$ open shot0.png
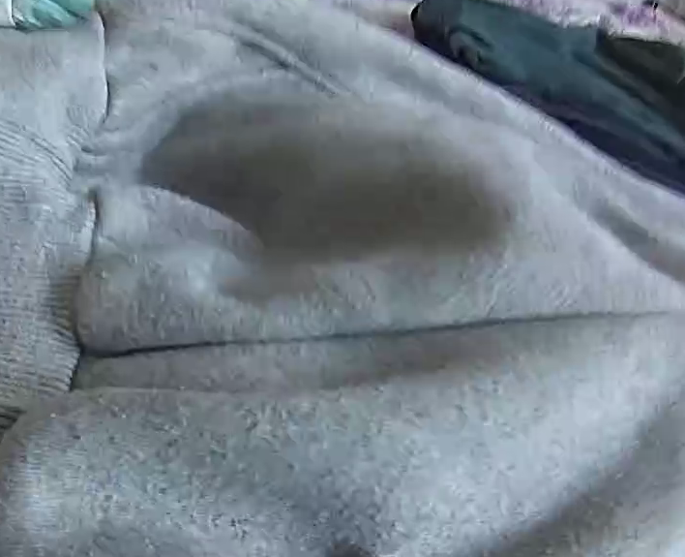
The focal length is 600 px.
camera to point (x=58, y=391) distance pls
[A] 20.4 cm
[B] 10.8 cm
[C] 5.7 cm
[B]
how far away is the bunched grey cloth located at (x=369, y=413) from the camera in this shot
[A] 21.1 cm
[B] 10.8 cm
[B]
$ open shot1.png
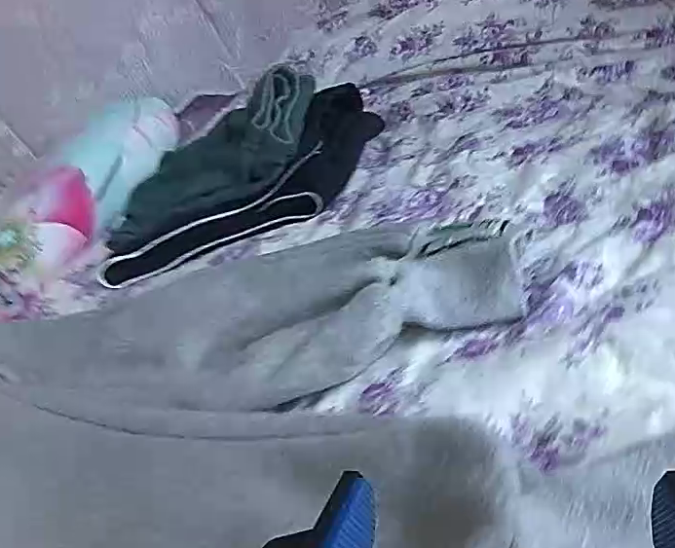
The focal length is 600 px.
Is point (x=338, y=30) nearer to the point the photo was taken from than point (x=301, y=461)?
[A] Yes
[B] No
[B]
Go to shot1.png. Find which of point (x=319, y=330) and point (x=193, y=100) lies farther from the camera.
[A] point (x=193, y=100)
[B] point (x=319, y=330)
[A]
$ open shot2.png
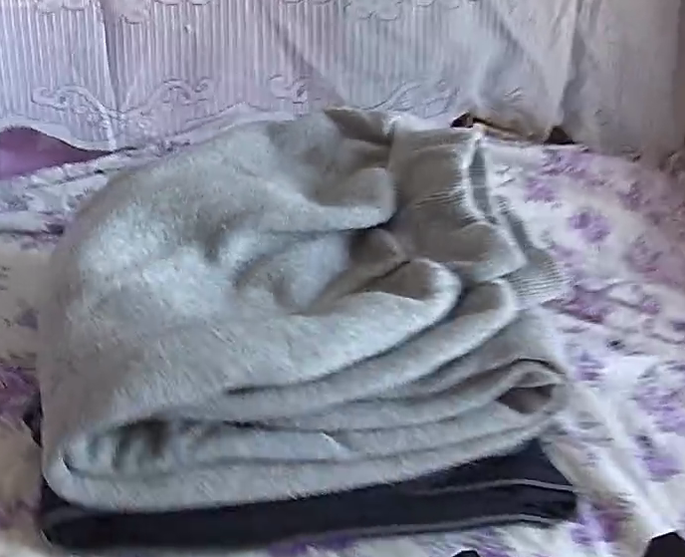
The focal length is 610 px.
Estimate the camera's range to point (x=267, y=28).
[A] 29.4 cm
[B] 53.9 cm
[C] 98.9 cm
[B]
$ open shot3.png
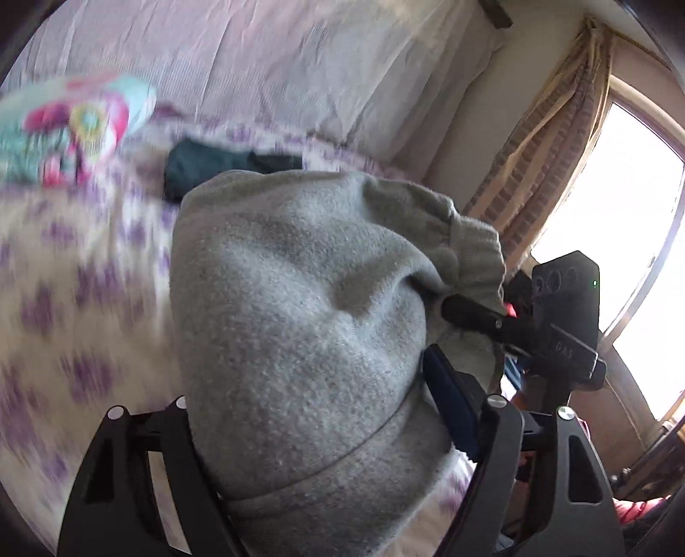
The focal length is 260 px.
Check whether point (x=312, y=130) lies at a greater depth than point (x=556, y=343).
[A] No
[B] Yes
[B]
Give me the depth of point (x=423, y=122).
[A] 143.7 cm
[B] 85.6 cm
[B]
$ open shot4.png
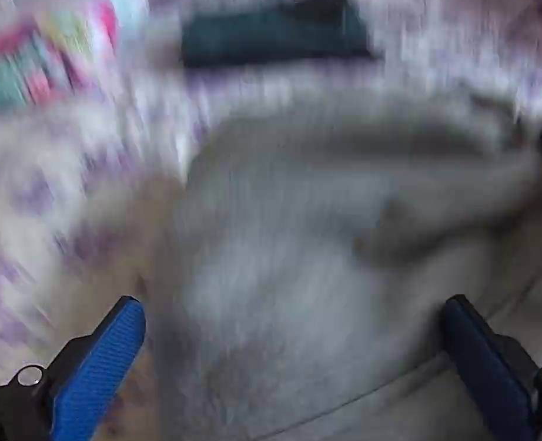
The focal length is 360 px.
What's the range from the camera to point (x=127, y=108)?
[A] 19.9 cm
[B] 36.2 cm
[B]
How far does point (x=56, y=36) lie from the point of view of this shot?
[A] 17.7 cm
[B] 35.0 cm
[B]
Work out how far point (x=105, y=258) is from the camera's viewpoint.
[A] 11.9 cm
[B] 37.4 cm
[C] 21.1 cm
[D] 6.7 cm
[C]
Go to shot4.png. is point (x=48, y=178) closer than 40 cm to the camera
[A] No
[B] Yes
[B]
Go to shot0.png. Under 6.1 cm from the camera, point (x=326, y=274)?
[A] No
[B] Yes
[A]
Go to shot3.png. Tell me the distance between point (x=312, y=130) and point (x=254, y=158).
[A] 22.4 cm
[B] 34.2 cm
[B]
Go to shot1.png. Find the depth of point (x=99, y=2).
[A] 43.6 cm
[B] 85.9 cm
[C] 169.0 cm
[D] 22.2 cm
[B]
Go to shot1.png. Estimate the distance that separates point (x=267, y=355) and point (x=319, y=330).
3.3 cm
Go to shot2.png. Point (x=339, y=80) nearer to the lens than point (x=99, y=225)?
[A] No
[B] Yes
[A]
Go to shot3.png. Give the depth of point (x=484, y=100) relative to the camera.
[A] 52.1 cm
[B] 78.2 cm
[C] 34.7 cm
[B]
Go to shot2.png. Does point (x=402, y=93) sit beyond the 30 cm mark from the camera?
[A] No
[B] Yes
[B]
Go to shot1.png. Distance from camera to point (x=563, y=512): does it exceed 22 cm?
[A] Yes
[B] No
[B]
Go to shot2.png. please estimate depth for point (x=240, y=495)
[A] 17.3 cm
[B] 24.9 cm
[B]
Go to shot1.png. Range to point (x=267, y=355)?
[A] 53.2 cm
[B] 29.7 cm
[B]
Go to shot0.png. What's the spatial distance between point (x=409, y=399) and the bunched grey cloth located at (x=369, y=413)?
0.9 cm
